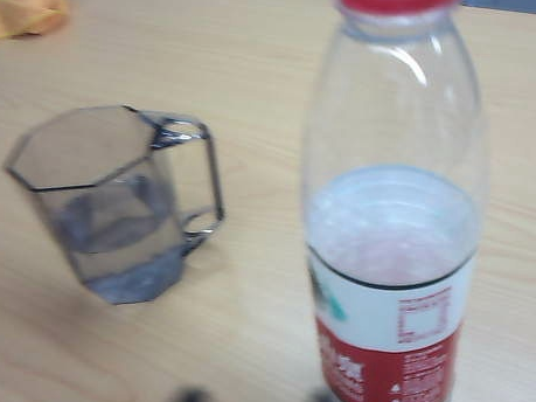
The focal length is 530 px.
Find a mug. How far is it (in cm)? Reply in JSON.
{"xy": [117, 205], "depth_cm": 27.7}
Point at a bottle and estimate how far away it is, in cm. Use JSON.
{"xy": [392, 238], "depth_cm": 16.7}
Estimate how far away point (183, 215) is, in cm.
39.7
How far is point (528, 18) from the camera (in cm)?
60.5
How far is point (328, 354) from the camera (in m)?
0.222
